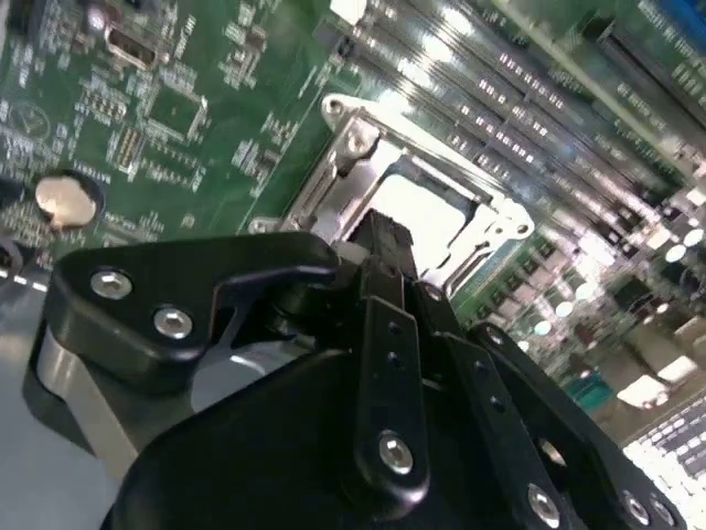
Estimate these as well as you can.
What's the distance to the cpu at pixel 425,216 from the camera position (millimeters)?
172
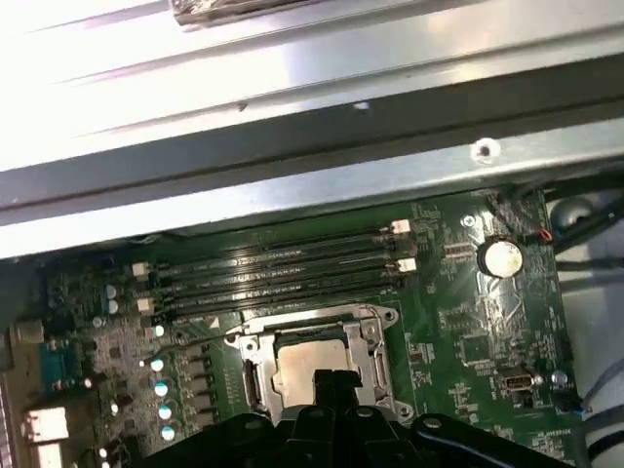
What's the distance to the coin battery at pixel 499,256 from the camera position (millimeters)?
214
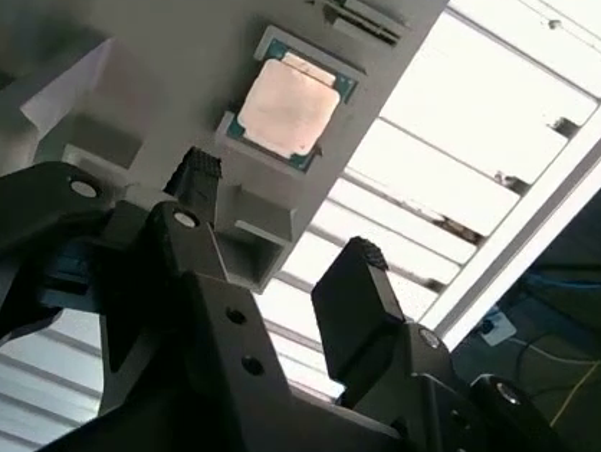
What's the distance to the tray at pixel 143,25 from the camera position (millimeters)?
281
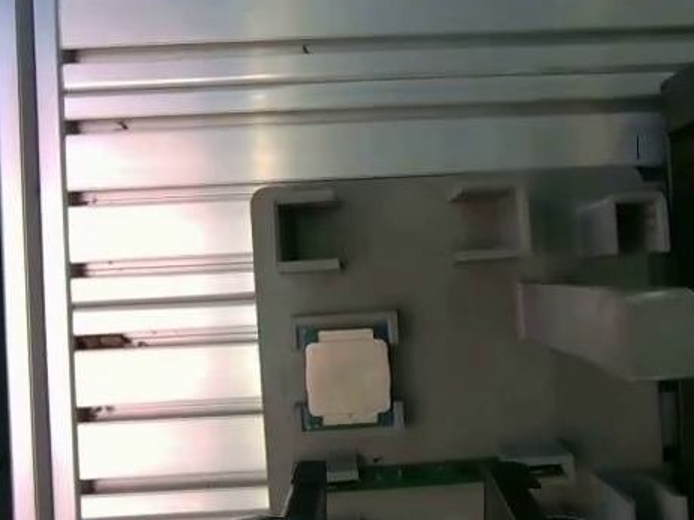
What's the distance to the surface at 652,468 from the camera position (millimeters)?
317
